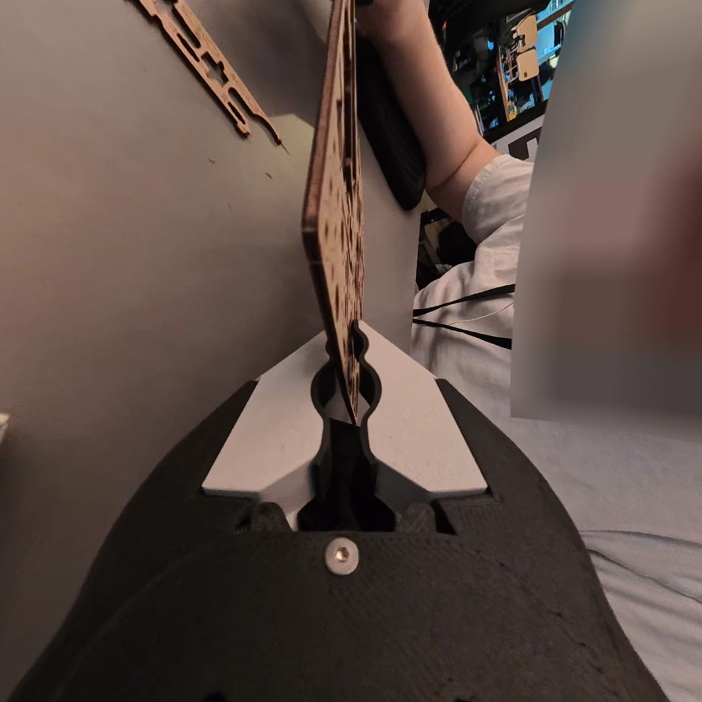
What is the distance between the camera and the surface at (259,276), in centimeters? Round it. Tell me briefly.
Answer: The camera is separated from the surface at (259,276) by 17cm.
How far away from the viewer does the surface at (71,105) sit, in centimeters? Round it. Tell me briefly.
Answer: The surface at (71,105) sits 11cm from the camera.
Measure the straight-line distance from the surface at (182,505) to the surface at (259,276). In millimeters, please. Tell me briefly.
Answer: The direct distance between the surface at (182,505) and the surface at (259,276) works out to 133mm.
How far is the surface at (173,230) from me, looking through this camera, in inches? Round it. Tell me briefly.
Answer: The surface at (173,230) is at a depth of 5in.
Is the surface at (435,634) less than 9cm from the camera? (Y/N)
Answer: Y
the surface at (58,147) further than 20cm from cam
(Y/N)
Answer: N
